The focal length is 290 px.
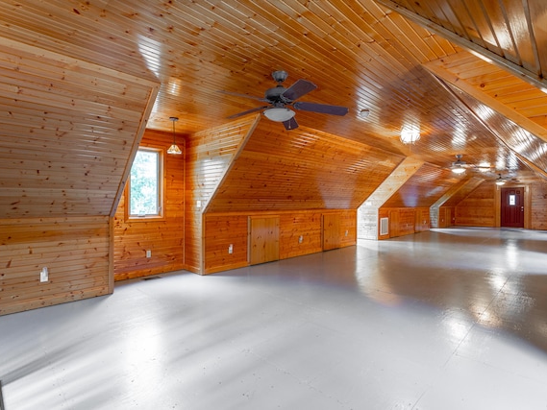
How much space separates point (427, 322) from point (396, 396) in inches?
63.3

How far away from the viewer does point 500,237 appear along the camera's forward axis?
37.1 ft

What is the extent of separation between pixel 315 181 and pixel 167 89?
13.3 ft

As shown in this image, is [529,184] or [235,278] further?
[529,184]

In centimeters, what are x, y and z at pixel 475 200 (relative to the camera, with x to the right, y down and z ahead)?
(1078, -26, 1576)

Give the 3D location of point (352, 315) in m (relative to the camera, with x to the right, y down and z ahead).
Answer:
(0.98, 1.38, 3.65)

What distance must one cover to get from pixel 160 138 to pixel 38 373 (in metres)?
4.11

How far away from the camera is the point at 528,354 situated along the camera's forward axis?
2729 millimetres

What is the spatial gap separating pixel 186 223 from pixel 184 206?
34cm

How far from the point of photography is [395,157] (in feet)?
25.0

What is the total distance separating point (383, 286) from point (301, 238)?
3010mm

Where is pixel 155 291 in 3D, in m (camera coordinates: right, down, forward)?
(-1.85, 1.35, 4.52)

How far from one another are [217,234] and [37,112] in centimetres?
353

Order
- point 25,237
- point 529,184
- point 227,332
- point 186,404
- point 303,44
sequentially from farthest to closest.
point 529,184
point 25,237
point 227,332
point 303,44
point 186,404

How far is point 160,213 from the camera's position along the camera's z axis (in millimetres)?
5642

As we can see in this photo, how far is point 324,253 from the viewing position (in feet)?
26.0

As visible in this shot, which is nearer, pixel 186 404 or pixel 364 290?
pixel 186 404

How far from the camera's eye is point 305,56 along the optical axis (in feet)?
8.93

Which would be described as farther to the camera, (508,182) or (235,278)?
(508,182)

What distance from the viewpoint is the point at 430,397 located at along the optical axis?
211cm

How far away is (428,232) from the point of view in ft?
43.1

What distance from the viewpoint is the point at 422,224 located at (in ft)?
44.9

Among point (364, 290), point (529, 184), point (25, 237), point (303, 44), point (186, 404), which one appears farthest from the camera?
point (529, 184)
